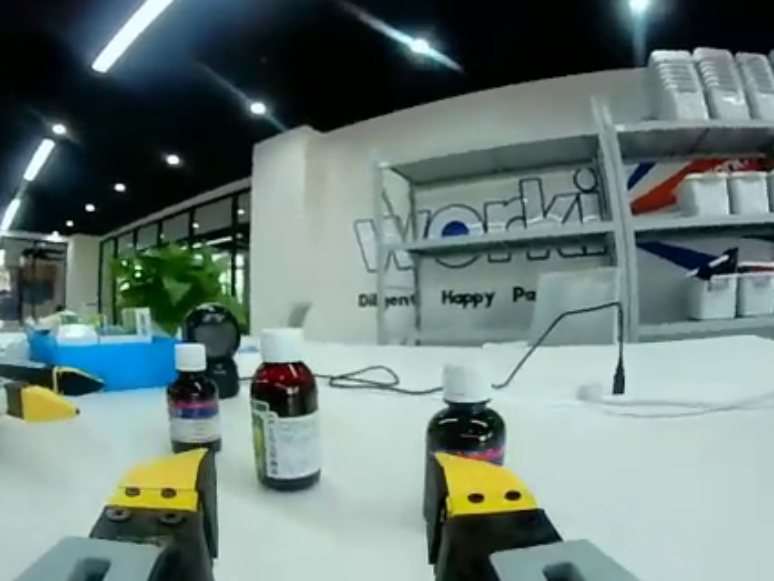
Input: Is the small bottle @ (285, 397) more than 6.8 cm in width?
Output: No.
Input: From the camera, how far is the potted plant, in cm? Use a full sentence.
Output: The distance between the camera and the potted plant comes out to 85.1 cm.
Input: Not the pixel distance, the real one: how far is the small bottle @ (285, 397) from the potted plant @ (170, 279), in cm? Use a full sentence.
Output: Going straight from the small bottle @ (285, 397) to the potted plant @ (170, 279) covers 70.7 cm.
